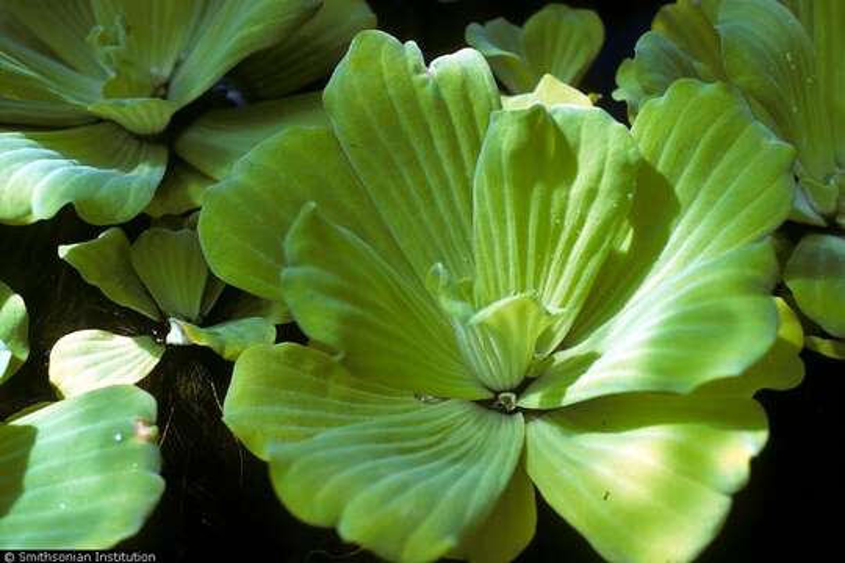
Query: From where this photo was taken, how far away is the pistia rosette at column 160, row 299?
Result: 0.395 metres.
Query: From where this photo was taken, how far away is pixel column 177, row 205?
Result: 0.411 metres.
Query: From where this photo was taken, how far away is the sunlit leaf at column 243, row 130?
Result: 0.429 metres.
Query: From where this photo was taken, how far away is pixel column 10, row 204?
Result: 0.381 metres.
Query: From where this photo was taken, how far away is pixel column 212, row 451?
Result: 0.388 metres.
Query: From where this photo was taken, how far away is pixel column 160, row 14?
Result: 0.450 metres.
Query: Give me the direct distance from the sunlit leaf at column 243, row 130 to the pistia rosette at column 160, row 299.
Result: Looks like 0.062 metres.
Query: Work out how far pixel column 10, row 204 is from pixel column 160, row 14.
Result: That's roughly 0.096 metres.
